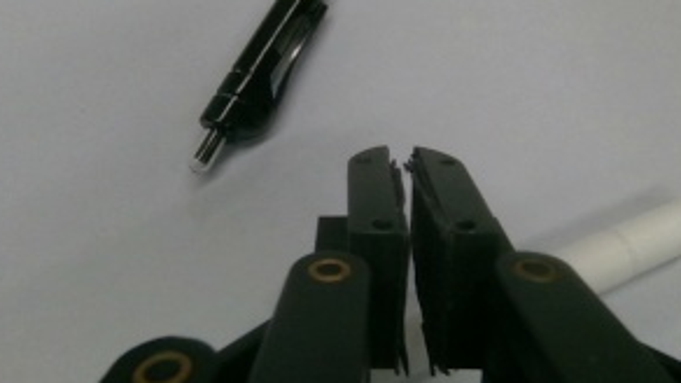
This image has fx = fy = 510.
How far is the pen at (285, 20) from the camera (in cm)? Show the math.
Actual span ≈ 1.3 cm
Edges: (269, 10), (311, 36)
Span in pixels = √((311 - 269)² + (36 - 10)²) = 49 px
Distance from the camera = focal length · actual span / span in pixels = 510 · 1.3 / 49 = 13.5 cm
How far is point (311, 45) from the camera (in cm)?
14.9
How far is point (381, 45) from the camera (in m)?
0.151
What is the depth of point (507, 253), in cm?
7.5
